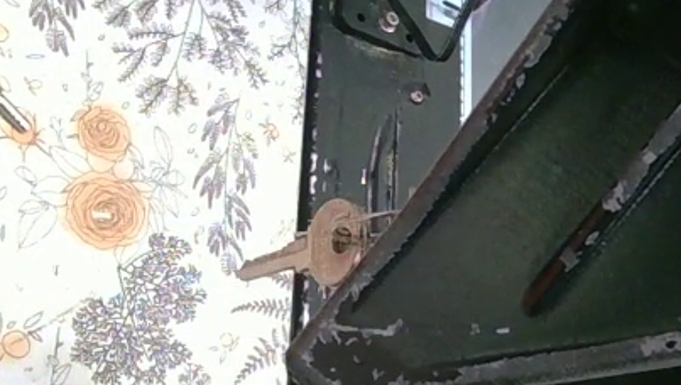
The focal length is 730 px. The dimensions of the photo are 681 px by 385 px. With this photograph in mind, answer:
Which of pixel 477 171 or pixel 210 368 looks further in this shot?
pixel 210 368

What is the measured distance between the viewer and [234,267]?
16.22 inches

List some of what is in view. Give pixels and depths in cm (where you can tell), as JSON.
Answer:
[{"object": "black mounting rail", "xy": [357, 147], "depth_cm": 47.6}, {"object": "brass key", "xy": [320, 245]}]

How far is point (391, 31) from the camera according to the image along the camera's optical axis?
50.9cm

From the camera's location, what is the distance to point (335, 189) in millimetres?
460

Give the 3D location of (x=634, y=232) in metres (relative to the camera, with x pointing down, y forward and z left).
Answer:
(0.006, 0.103, -0.043)

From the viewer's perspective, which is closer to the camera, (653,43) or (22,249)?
(653,43)

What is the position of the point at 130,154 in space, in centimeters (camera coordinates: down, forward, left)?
(-1.9, 39.8, 10.8)

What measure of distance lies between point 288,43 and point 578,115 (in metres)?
0.377

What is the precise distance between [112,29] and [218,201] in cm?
10.5

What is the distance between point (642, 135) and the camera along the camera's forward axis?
0.348ft

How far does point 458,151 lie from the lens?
106mm

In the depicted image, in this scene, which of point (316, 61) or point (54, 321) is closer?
point (54, 321)

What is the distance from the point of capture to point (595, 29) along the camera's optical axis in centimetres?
10.8

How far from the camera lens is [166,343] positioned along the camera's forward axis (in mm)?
380

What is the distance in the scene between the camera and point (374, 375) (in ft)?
0.343

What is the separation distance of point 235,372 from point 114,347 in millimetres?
65

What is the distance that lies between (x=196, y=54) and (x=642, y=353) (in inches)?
14.71
